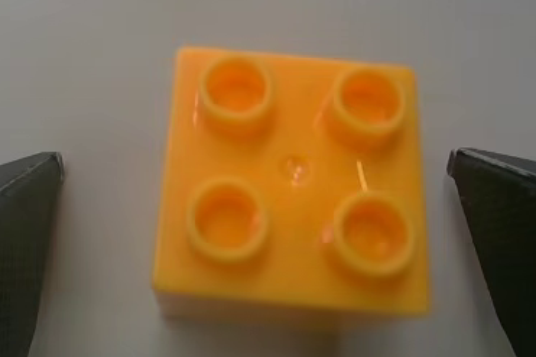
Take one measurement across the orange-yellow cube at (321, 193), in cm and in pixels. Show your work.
Actual size ~ 3.5 cm
Edges: (162, 179), (421, 203)
Size in the image = sqrt((421 - 162)**2 + (203 - 179)**2) = 260 px
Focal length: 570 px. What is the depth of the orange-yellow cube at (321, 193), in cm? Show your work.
Depth = focal length * actual size / size in the image = 570 * 3.5 / 260 = 7.7 cm
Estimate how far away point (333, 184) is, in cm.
7.9
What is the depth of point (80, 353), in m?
0.090
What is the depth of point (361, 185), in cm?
7.8
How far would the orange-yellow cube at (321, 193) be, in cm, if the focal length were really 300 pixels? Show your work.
Depth = focal length * actual size / size in the image = 300 * 3.5 / 260 = 4.0 cm
